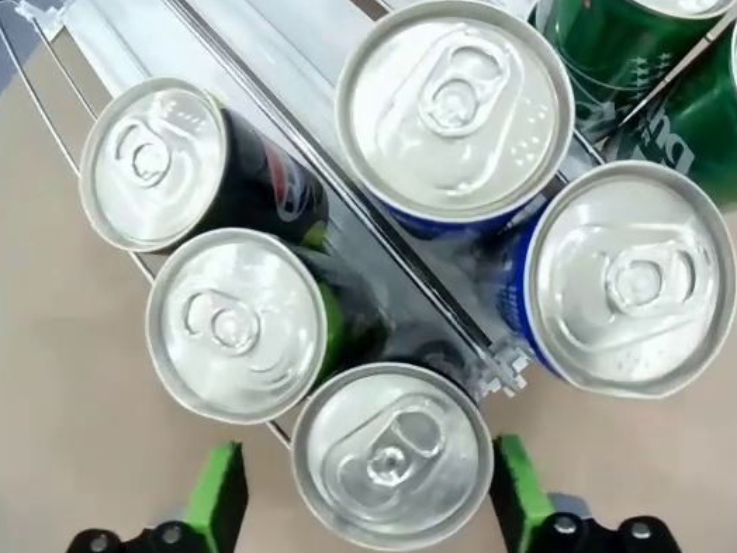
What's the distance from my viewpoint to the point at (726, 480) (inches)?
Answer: ~8.6 in
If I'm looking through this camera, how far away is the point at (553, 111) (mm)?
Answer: ~100 mm
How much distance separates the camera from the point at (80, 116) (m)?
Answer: ~0.278 m
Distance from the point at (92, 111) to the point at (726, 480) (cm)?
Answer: ~44.1 cm
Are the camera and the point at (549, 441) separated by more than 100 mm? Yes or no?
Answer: yes
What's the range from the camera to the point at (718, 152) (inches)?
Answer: ~4.4 in
